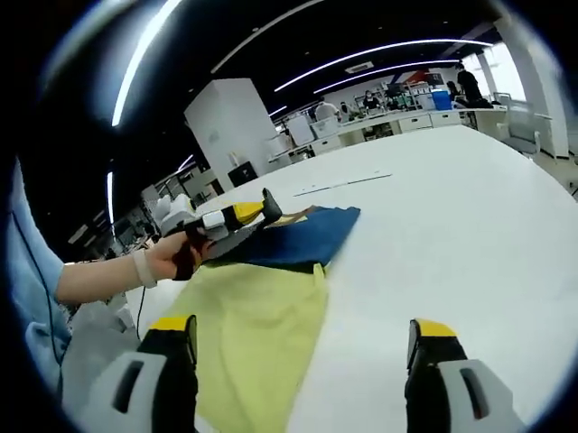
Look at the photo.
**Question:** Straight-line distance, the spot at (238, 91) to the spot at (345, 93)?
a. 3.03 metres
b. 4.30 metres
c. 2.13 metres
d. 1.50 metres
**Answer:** b

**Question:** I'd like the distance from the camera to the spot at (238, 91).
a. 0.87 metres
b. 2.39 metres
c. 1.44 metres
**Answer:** b

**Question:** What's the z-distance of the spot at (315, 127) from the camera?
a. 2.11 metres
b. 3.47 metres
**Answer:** a

